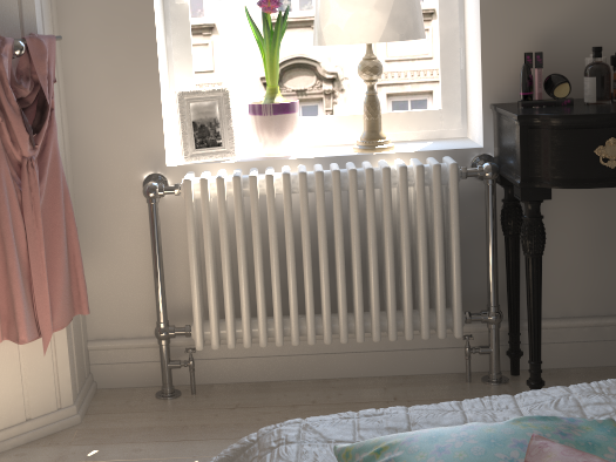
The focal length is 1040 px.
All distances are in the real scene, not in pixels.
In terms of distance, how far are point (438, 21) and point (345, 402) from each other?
4.02 feet

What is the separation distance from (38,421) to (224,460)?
55.2 inches

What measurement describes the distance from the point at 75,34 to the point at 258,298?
0.96 meters

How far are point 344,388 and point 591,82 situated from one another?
1137mm

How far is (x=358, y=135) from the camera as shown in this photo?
338 cm

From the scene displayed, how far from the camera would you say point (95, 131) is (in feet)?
10.1

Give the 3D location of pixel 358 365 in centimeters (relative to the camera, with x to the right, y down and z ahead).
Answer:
(15, 41, 324)

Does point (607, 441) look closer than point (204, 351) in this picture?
Yes

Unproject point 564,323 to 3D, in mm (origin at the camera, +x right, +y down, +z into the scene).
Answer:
(774, 277, 3229)

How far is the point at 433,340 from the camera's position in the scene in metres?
3.24

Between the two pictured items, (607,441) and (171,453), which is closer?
(607,441)

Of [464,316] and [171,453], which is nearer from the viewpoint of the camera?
[171,453]

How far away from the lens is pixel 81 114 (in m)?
3.07

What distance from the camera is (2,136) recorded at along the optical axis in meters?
2.64

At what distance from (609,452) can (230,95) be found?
217 cm

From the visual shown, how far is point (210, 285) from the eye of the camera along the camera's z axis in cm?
303

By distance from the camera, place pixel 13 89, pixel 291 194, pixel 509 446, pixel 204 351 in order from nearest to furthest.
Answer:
pixel 509 446
pixel 13 89
pixel 291 194
pixel 204 351

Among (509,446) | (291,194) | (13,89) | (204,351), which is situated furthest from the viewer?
(204,351)

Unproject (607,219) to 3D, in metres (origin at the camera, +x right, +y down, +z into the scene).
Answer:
(0.89, -0.04, 3.19)

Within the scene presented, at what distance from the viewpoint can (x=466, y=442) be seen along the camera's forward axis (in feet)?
3.88

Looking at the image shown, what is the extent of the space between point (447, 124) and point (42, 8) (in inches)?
52.3

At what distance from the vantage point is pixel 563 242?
3.20 m

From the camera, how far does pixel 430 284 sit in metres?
3.21
